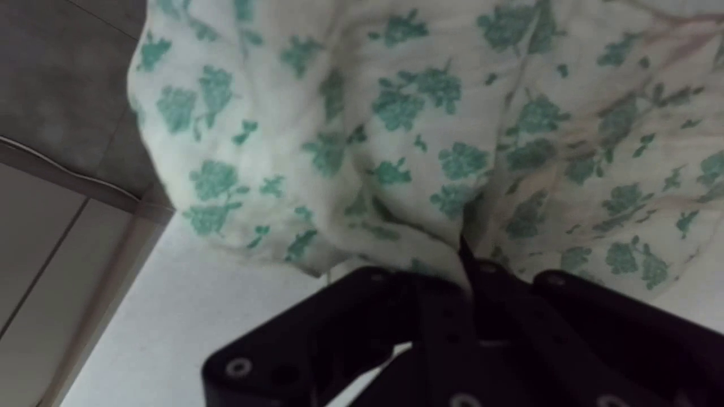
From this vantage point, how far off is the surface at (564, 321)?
About 9.6 centimeters.
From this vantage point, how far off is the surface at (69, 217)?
About 99.9 centimeters.
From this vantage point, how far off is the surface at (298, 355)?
About 9.0 centimeters.
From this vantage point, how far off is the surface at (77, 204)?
About 103.1 centimeters.
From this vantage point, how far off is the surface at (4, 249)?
About 87.0 centimeters.
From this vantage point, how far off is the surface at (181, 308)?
About 18.4 centimeters.
